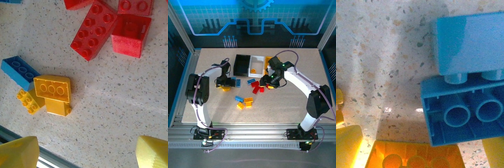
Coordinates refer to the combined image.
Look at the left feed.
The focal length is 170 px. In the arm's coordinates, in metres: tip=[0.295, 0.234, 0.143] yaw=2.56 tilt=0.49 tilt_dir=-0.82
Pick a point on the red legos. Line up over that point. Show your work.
Red legos: at (94, 31)
Where the gripper would land: (136, 77)
Gap right in the picture ≈ -0.045 m
Gap up in the picture ≈ 0.055 m
Picture right, in the arm's axes = (cos(yaw), sin(yaw)) = (cos(2.56), sin(2.56)) = (-0.836, 0.549)
Picture up, in the arm's axes = (-sin(yaw), cos(yaw)) = (-0.549, -0.836)
Move = gap right × picture right + gap up × picture up = -0.045 × (-0.836, 0.549) + 0.055 × (-0.549, -0.836) = (0.007, -0.071) m
New position = tip + move = (0.295, 0.234) + (0.007, -0.071) = (0.302, 0.163) m
Length of the move = √(0.007² + (-0.071)²) = 0.071 m
Lined up before the move (within 0.02 m)? 0.071 ≥ 0.02, so no
